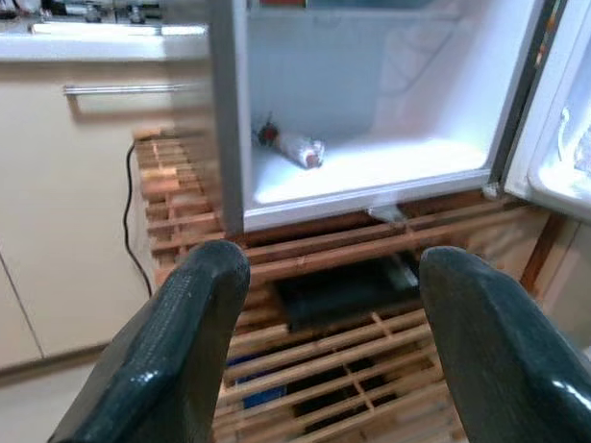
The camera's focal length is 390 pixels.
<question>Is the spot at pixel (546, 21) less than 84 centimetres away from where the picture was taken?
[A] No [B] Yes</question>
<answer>B</answer>
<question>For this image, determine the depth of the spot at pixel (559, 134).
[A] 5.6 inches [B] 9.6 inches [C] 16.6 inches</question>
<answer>C</answer>
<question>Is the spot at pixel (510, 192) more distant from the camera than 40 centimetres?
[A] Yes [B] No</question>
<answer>A</answer>
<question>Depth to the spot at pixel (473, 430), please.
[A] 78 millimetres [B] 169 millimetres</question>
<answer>A</answer>
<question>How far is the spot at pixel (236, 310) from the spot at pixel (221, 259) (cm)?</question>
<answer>1.6 centimetres.</answer>
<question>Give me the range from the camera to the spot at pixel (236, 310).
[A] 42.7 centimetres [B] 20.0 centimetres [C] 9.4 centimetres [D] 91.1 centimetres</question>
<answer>C</answer>
